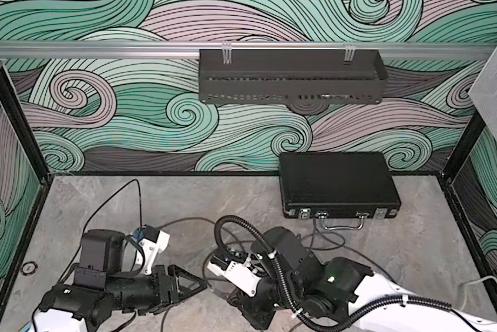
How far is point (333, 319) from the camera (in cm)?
57.3
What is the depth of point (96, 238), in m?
0.633
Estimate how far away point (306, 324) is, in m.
0.582
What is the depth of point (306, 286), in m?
0.603
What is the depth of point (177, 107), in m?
1.124
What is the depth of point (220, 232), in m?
0.629
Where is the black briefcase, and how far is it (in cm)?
(302, 175), 122.5 cm
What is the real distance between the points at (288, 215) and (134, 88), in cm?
50.6
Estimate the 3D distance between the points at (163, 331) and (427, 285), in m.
0.626
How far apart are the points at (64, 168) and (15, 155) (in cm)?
15.5
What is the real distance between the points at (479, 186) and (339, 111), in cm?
42.7
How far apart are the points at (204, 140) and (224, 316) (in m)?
0.493
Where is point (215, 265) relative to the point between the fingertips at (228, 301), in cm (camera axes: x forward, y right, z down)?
-8.7, -2.1, -7.6
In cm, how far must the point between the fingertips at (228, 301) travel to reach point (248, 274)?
12.1
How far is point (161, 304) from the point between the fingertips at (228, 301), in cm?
15.4
